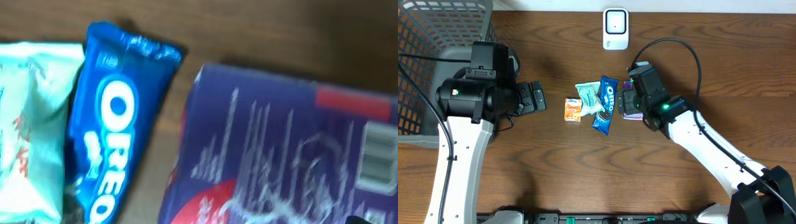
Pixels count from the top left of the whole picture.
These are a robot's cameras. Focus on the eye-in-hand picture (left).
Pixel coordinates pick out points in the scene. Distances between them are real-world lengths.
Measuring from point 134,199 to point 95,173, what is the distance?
3.3cm

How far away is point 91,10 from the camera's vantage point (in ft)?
0.814

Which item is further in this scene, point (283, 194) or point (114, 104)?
point (114, 104)

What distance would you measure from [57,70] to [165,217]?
11.9 centimetres

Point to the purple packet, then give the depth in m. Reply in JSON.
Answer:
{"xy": [293, 185], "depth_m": 0.158}

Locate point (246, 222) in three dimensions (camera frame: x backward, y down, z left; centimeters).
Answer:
(-15.3, 5.1, -2.2)

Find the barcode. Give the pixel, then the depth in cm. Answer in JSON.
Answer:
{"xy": [380, 154], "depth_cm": 16.4}

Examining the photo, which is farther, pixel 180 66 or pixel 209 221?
pixel 180 66

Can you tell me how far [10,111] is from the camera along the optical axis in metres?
0.191

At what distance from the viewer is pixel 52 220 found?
0.182 m

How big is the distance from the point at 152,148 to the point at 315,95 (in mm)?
109

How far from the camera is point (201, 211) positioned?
15.6 centimetres

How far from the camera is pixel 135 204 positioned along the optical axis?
0.710 feet

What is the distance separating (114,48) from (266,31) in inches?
4.11

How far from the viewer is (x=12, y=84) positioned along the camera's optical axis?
7.81 inches

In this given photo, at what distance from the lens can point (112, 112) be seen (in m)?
0.199

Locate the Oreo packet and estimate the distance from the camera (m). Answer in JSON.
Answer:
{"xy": [104, 170], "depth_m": 0.198}

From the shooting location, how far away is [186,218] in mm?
156

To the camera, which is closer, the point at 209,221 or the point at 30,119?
the point at 209,221

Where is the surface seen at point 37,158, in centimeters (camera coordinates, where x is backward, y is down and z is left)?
(-18.6, 2.6, 9.2)
